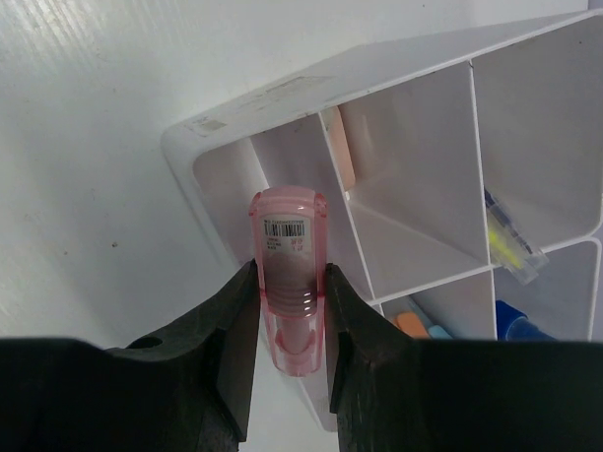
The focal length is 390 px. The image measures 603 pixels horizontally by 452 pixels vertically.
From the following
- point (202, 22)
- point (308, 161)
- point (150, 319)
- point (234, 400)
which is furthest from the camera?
point (150, 319)

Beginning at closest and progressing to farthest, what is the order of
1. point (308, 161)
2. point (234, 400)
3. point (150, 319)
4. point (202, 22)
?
1. point (234, 400)
2. point (308, 161)
3. point (202, 22)
4. point (150, 319)

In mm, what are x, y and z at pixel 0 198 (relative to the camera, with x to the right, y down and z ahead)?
(-135, -12, 174)

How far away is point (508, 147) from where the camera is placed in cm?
18.5

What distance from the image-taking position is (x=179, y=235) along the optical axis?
219mm

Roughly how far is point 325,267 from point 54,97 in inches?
5.58

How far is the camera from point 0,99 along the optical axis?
6.38 inches

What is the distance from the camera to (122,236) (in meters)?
0.204

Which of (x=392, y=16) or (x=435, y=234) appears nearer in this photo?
(x=435, y=234)

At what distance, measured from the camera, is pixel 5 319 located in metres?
0.191

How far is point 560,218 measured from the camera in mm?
177

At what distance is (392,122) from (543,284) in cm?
12.6

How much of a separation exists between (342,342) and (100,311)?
182mm

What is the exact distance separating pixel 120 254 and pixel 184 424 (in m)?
0.166

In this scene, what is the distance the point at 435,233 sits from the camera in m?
0.197

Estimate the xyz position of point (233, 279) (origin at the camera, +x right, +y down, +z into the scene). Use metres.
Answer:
(-0.022, 0.017, 0.123)

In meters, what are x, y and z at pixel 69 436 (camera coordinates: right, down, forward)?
(-0.022, 0.020, 0.036)

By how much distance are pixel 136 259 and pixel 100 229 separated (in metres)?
0.025

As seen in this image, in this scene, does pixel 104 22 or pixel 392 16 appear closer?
pixel 104 22

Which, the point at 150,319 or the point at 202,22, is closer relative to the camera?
the point at 202,22

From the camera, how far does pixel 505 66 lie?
0.164 meters

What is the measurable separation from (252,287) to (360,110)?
0.125 metres

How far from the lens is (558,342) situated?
1.32 inches
